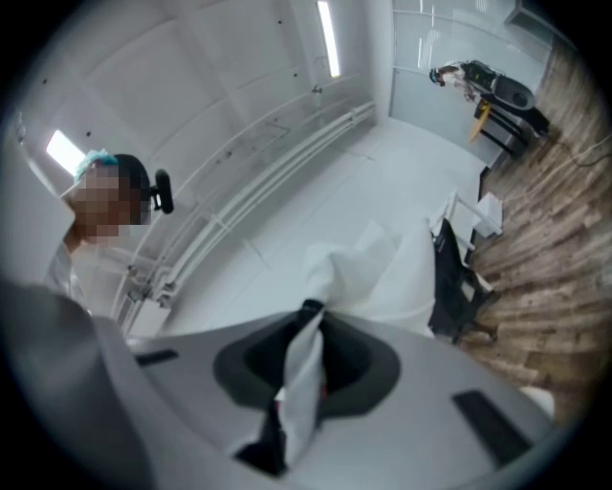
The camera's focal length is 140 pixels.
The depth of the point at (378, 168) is 2.2 m.
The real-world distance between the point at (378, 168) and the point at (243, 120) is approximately 2.4 m.
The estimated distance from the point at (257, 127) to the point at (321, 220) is 2.1 m.
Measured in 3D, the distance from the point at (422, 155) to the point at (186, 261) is 4.6 m.
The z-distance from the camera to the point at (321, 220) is 2.0 m.
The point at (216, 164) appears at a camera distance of 2.1 m.
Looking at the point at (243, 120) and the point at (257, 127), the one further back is the point at (257, 127).
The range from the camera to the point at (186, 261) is 2.0 m.
